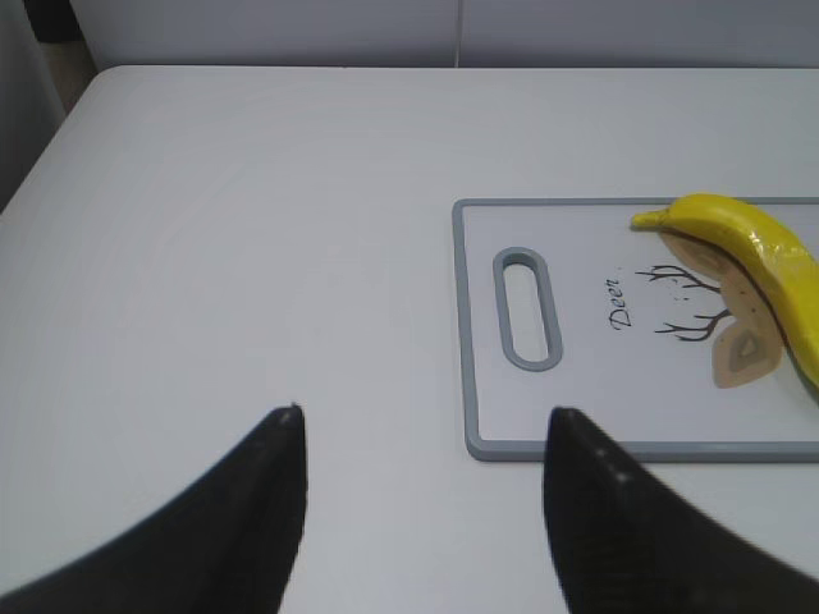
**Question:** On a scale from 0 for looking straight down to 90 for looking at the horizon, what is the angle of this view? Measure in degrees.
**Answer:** approximately 39 deg

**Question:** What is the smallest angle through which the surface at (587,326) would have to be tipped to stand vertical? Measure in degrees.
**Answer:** approximately 90 deg

